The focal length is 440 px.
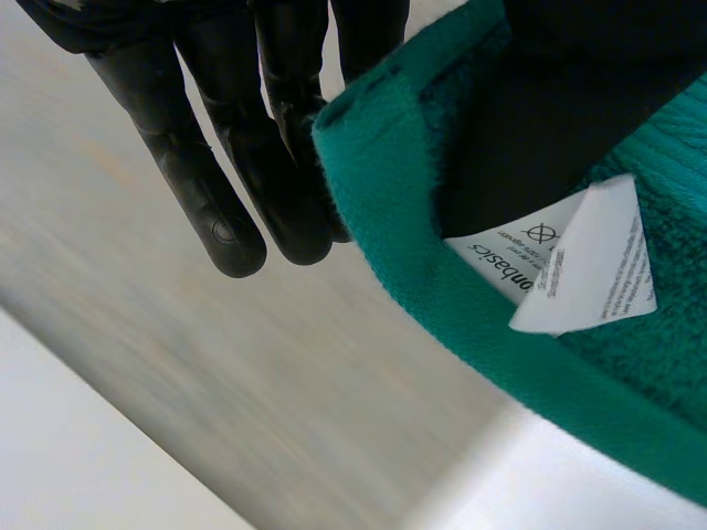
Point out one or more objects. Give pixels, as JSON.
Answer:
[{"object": "white care label", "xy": [574, 266]}]

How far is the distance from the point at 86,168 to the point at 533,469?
24.46 inches

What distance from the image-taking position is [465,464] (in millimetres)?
544

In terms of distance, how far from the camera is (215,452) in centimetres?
54.2

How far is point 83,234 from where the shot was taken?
53.5 centimetres

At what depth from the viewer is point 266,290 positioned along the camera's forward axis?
0.538 meters

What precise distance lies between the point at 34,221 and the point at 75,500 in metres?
0.332

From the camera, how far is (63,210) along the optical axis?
534 mm

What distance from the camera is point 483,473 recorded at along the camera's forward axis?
1.687 ft

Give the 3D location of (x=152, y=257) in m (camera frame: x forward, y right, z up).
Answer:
(0.536, -0.250, 0.014)

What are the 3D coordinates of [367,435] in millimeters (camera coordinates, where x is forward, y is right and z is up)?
(543, 16, -209)

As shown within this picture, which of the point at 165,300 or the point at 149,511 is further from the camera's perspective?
the point at 165,300

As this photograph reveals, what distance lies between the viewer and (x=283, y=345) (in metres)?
0.540

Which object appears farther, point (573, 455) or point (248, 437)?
point (248, 437)

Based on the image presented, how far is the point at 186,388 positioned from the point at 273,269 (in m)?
0.184

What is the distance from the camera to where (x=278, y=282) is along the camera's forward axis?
0.538 m

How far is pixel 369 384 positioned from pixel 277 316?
0.143 meters
